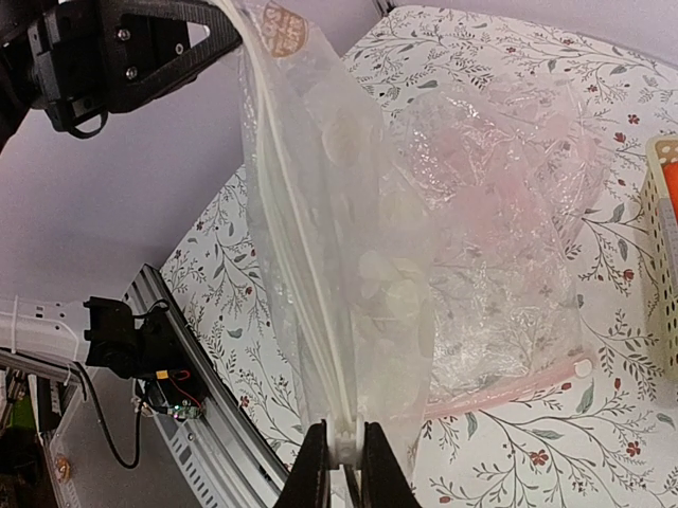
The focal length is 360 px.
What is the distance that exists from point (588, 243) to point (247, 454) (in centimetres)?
43.4

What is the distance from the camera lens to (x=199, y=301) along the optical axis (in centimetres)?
50.6

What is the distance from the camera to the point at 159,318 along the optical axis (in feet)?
1.68

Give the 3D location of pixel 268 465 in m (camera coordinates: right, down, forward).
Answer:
(-0.081, 0.238, 0.350)

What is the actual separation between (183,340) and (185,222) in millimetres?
248

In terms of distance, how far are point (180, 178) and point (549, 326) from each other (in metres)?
0.59

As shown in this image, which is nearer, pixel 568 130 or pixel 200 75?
pixel 568 130

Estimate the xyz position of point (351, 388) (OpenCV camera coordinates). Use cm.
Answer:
(0.3, 3.3, 8.4)

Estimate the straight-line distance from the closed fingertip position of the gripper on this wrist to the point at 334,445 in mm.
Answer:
15

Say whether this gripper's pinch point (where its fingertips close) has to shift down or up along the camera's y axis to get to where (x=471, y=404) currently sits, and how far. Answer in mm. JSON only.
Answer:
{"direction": "down", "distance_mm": 85}

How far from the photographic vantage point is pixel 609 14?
1.119ft

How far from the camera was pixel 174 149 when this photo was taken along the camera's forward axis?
0.55m

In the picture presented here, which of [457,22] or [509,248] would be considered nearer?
[509,248]

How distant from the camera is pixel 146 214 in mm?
578

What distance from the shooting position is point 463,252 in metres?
0.35

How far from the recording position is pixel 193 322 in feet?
1.62

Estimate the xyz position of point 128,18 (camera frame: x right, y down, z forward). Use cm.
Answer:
(-10.3, -11.3, 12.8)

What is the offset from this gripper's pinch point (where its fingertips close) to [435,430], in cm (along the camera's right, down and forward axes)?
(8.6, 11.1, 20.3)

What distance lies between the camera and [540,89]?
15.39 inches

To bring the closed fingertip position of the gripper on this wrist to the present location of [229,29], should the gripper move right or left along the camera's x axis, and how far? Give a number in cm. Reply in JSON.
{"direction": "left", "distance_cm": 4.9}

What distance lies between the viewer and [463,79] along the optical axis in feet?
1.50

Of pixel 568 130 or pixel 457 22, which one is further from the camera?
pixel 457 22

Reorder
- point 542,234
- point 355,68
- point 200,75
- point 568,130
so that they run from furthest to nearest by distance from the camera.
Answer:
point 355,68 → point 200,75 → point 568,130 → point 542,234

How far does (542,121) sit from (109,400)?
2.607 feet

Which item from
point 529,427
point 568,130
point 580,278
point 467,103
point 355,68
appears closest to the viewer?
point 529,427

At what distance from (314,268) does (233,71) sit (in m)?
0.59

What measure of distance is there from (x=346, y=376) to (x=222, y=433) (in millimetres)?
394
